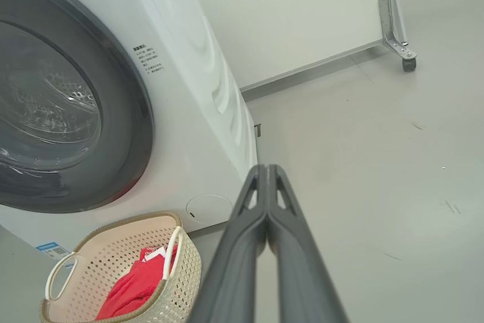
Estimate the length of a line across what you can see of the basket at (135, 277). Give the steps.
Real size ≈ 31.5 cm
Opposite edges: (45, 292), (200, 267)
Apparent size = sqrt((200 - 45)^2 + (292 - 267)^2) = 157 px
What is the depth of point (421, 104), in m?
0.783
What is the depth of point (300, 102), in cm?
106.7
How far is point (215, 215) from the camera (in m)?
0.677
